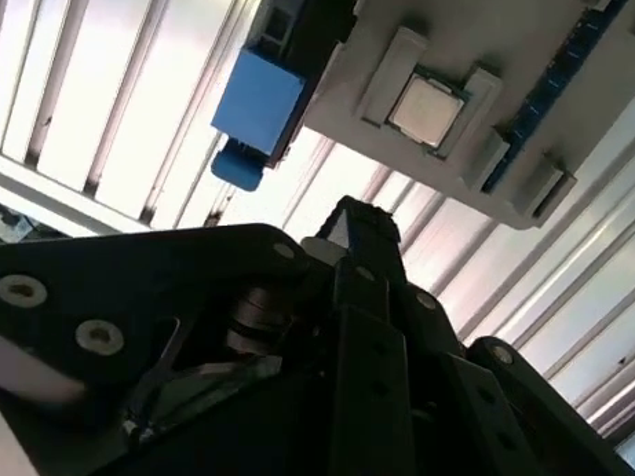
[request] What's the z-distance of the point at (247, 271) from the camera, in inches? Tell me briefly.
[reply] About 4.0 inches from the camera.
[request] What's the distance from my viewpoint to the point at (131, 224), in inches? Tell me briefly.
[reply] 14.8 inches, roughly.
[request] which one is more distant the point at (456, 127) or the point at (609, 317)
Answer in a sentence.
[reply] The point at (609, 317) is further.
